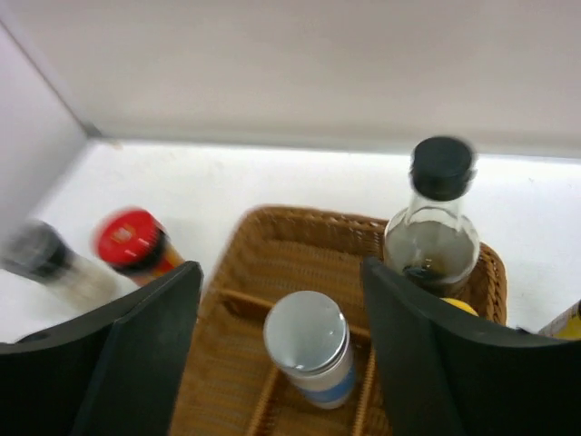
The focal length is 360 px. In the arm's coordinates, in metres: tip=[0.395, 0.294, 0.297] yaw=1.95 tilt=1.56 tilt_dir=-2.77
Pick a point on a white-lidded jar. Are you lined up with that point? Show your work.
White-lidded jar: at (307, 342)
Spot straight below the gripper: (318, 358)
Offset right in the image ≈ -0.007 m
Offset up in the image ≈ 0.012 m
Image right, in the arm's axes = (cos(yaw), sin(yaw)) = (cos(1.95), sin(1.95)) = (-0.370, 0.929)
Image up, in the arm's axes = (-sin(yaw), cos(yaw)) = (-0.929, -0.370)
Move = offset right × image right + offset up × image up = -0.007 × (-0.370, 0.929) + 0.012 × (-0.929, -0.370) = (-0.009, -0.011) m
Goal = tip + move = (0.395, 0.294) + (-0.009, -0.011) = (0.386, 0.283) m
Length of the move = √((-0.009)² + (-0.011)²) = 0.014 m
Lined up (within 0.02 m)? 0.014 < 0.02, so yes
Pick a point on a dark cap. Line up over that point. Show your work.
Dark cap: at (442, 158)
Spot straight below the gripper: (318, 358)
Offset right in the image ≈ 0.083 m
Offset up in the image ≈ 0.064 m
Image right, in the arm's axes = (cos(yaw), sin(yaw)) = (cos(1.95), sin(1.95)) = (-0.370, 0.929)
Image up, in the arm's axes = (-sin(yaw), cos(yaw)) = (-0.929, -0.370)
Move = offset right × image right + offset up × image up = 0.083 × (-0.370, 0.929) + 0.064 × (-0.929, -0.370) = (-0.090, 0.053) m
Goal = tip + move = (0.395, 0.294) + (-0.090, 0.053) = (0.305, 0.347) m
Length of the move = √((-0.090)² + 0.053²) = 0.104 m
Lined up before the move (within 0.02 m)? 0.104 ≥ 0.02, so no
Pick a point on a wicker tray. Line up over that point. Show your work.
Wicker tray: at (285, 250)
Spot straight below the gripper: (318, 358)
Offset right in the image ≈ -0.051 m
Offset up in the image ≈ 0.190 m
Image right, in the arm's axes = (cos(yaw), sin(yaw)) = (cos(1.95), sin(1.95)) = (-0.370, 0.929)
Image up, in the arm's axes = (-sin(yaw), cos(yaw)) = (-0.929, -0.370)
Move = offset right × image right + offset up × image up = -0.051 × (-0.370, 0.929) + 0.190 × (-0.929, -0.370) = (-0.158, -0.118) m
Goal = tip + move = (0.395, 0.294) + (-0.158, -0.118) = (0.237, 0.176) m
Length of the move = √((-0.158)² + (-0.118)²) = 0.197 m
Lined up before the move (within 0.02 m)? 0.197 ≥ 0.02, so no
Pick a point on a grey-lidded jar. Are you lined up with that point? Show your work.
Grey-lidded jar: at (37, 254)
Spot straight below the gripper: (318, 358)
Offset right in the image ≈ -0.293 m
Offset up in the image ≈ 0.134 m
Image right, in the arm's axes = (cos(yaw), sin(yaw)) = (cos(1.95), sin(1.95)) = (-0.370, 0.929)
Image up, in the arm's axes = (-sin(yaw), cos(yaw)) = (-0.929, -0.370)
Move = offset right × image right + offset up × image up = -0.293 × (-0.370, 0.929) + 0.134 × (-0.929, -0.370) = (-0.016, -0.322) m
Goal = tip + move = (0.395, 0.294) + (-0.016, -0.322) = (0.379, -0.028) m
Length of the move = √((-0.016)² + (-0.322)²) = 0.322 m
Lined up (within 0.02 m)? 0.322 ≥ 0.02, so no
